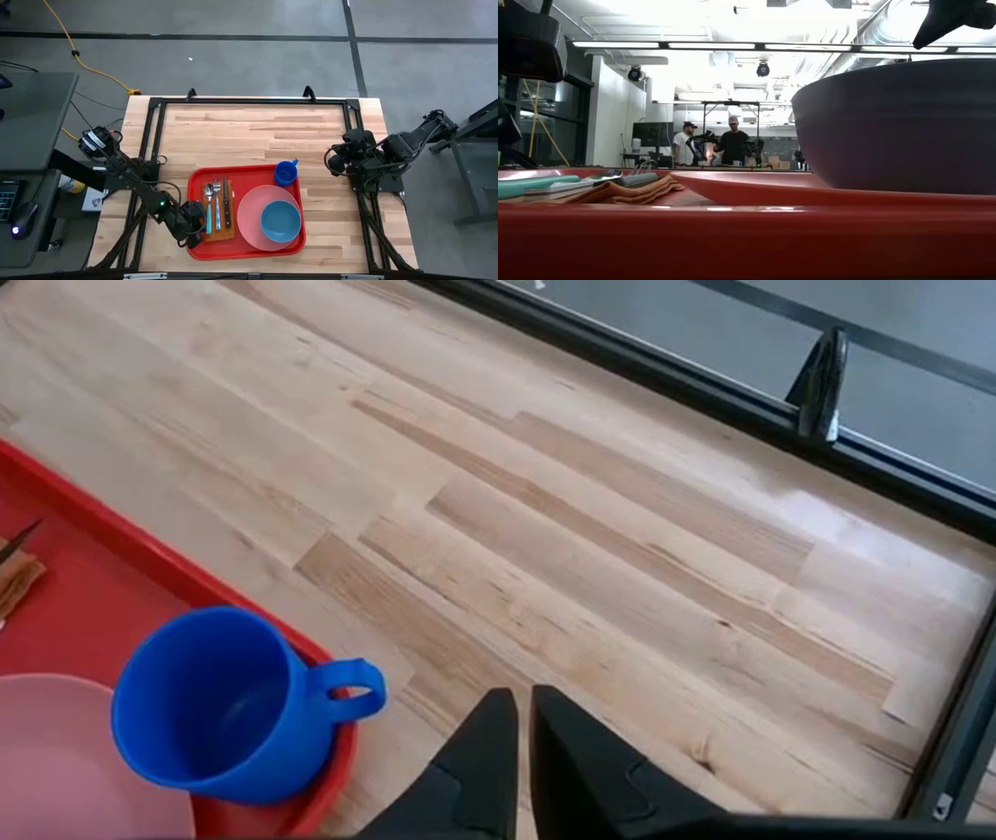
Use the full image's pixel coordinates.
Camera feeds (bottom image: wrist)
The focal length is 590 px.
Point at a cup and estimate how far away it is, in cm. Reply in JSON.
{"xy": [224, 713], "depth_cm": 34.4}
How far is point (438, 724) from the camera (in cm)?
34.6
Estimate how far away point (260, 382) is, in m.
0.48
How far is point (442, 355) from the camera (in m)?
0.48
